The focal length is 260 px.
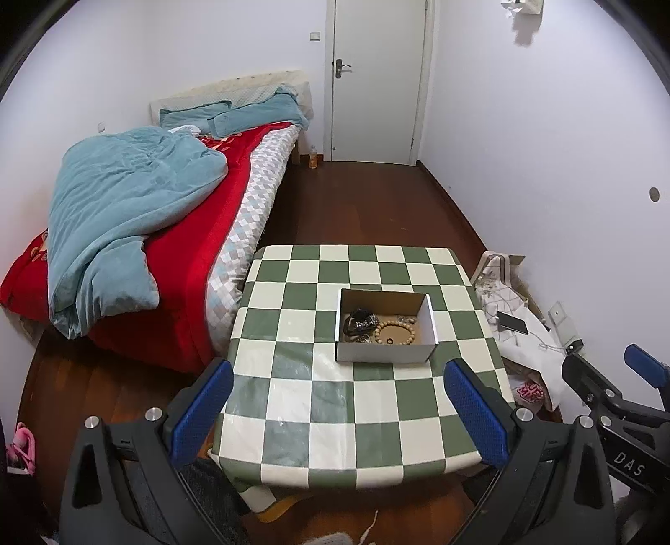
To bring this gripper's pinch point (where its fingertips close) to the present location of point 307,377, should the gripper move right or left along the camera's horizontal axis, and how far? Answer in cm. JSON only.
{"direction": "left", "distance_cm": 5.4}

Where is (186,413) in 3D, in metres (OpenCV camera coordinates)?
(-0.052, 0.045, 0.069)

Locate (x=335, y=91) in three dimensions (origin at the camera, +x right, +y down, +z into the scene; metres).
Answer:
(-0.014, -1.704, 1.811)

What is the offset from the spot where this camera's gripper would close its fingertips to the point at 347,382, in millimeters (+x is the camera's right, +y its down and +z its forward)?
(19, 143, 310)

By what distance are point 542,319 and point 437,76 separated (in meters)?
2.048

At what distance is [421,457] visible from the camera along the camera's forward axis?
1.119ft

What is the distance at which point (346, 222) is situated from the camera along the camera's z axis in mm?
1586

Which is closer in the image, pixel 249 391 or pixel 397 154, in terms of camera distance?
pixel 249 391

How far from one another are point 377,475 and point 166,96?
298.7cm

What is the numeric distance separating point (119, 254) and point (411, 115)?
2.475 metres

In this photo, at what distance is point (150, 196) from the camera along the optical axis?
2.035ft

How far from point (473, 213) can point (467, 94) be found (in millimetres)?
858

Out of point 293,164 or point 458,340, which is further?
point 293,164

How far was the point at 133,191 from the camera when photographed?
599mm

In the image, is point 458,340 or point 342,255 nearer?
point 458,340

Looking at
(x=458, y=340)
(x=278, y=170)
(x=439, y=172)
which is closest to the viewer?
(x=458, y=340)

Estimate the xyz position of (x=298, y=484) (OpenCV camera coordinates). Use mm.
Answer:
(-61, 315, 312)

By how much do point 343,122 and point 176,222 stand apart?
6.473ft

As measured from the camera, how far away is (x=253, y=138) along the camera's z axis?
1341mm

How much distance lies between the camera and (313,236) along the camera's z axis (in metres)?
1.474

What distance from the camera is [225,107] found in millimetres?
1696

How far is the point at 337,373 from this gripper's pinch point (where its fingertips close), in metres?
0.346

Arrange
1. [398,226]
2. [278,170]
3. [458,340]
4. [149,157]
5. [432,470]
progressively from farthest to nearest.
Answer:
[398,226]
[278,170]
[149,157]
[458,340]
[432,470]

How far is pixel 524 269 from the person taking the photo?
993 mm

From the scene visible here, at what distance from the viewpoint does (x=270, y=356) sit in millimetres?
470

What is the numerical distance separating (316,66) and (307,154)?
90.6cm

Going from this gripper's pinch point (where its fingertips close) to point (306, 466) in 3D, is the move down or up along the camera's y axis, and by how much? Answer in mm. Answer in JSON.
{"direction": "down", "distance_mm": 254}
